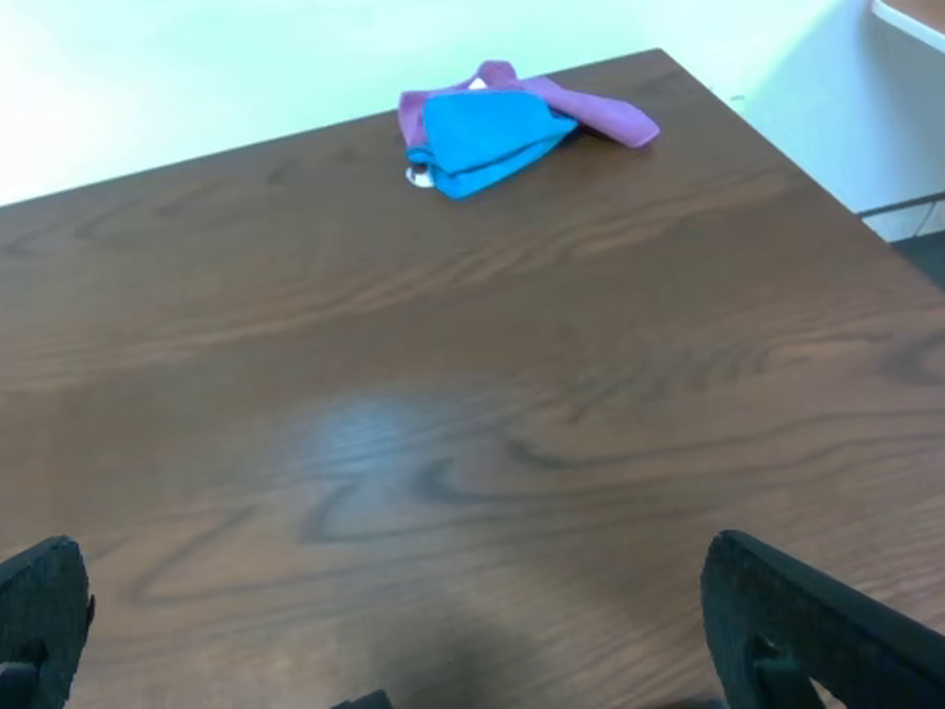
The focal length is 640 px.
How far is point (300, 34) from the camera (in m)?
0.778
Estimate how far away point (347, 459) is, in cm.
51.8
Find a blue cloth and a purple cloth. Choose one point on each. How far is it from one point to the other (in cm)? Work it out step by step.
Blue cloth: at (493, 128), depth: about 69.5 cm
Purple cloth: at (607, 115), depth: about 70.6 cm
Offset across the image: about 13.0 cm
Depth offset = 70.6 - 69.5 = 1.1 cm
Total distance = sqrt(offset across the image^2 + depth offset^2) = sqrt(13.0^2 + 1.1^2) = 13.0 cm
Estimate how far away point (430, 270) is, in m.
0.645
